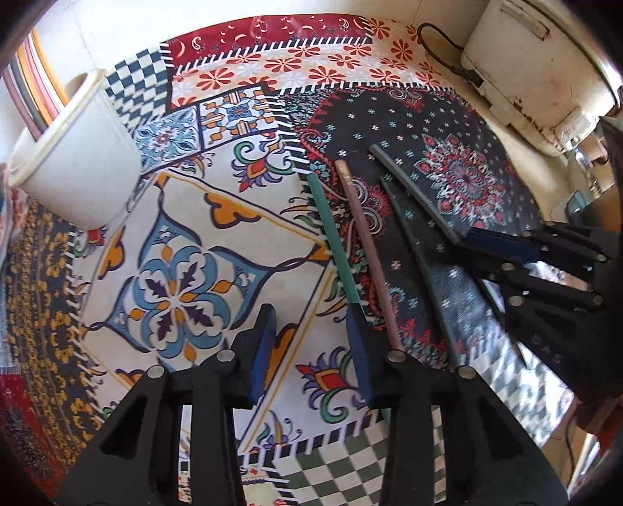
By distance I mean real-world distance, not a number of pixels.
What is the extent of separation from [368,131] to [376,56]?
0.172 metres

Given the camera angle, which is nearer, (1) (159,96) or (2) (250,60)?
(1) (159,96)

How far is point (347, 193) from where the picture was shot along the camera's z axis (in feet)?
0.493

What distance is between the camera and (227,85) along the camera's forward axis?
18.3 centimetres

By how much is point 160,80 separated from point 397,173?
27.6cm

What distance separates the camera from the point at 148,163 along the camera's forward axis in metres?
0.149

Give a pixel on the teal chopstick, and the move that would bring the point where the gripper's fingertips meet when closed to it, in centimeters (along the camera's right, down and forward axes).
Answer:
(331, 238), offset (1.2, -4.2, 1.1)

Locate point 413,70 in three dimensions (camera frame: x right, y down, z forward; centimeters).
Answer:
(13.3, -23.7, 22.7)

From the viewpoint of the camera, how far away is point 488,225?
6.36 inches

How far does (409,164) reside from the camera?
169 millimetres

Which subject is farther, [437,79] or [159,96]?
[437,79]

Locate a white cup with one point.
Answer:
(74, 156)

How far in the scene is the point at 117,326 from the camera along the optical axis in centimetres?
11.1

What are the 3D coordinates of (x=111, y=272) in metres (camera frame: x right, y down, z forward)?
(-0.138, 0.015, 0.121)

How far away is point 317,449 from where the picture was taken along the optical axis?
10.4cm

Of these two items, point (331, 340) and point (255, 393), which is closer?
point (255, 393)

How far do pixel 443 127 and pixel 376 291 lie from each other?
0.188 metres

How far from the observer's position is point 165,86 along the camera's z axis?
17.8 centimetres

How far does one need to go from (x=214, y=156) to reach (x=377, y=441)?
0.222 m
